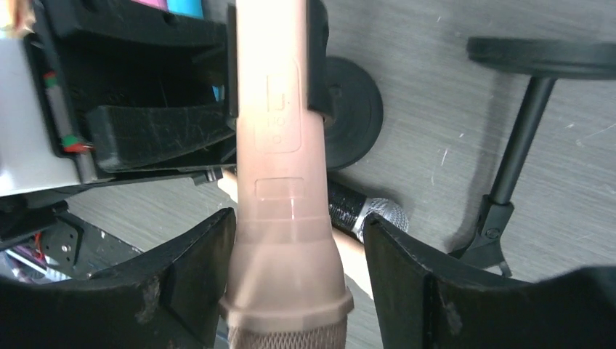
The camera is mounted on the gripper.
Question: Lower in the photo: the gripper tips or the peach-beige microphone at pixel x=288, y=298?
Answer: the peach-beige microphone at pixel x=288, y=298

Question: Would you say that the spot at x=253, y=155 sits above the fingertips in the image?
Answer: yes

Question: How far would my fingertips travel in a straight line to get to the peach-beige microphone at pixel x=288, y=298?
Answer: approximately 0.054 m

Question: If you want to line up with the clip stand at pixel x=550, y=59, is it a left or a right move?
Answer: right

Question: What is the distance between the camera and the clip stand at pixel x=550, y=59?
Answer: approximately 0.181 m

